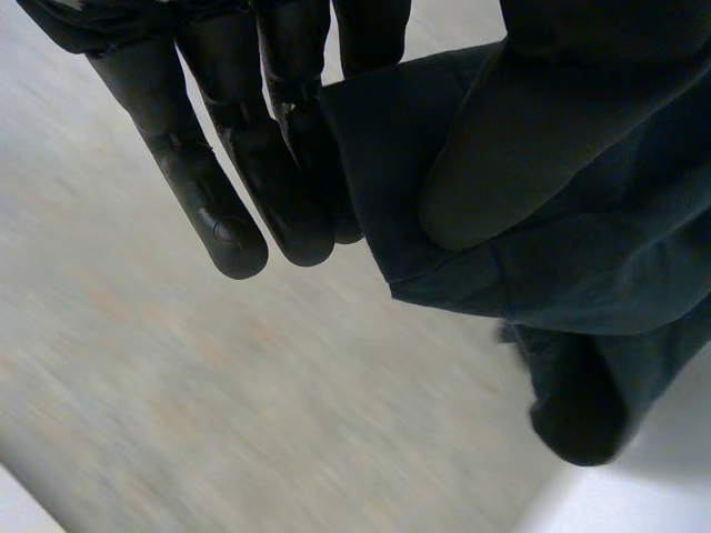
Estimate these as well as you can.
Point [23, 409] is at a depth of 54.9 centimetres.
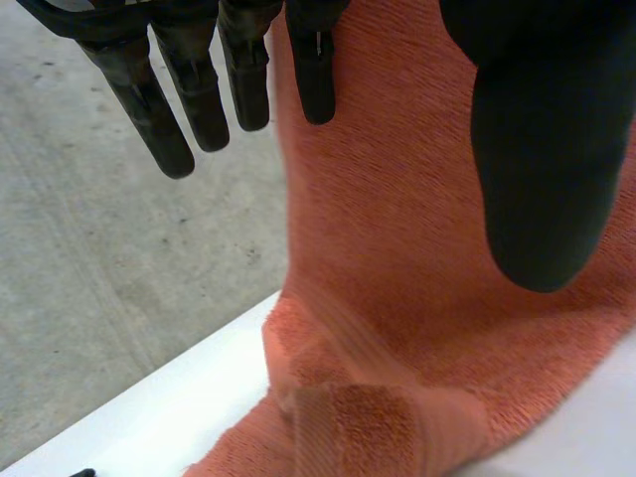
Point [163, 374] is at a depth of 49.3 centimetres.
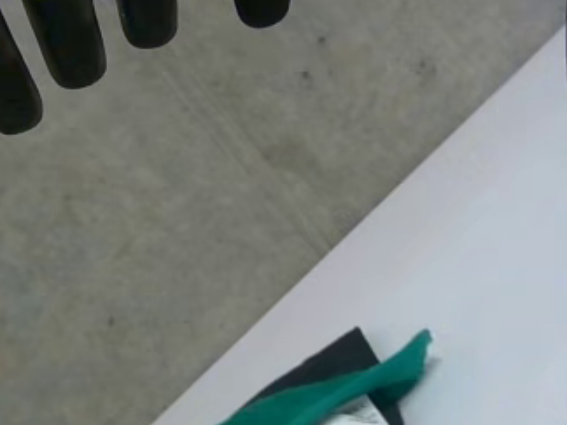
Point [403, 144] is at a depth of 74.5 centimetres.
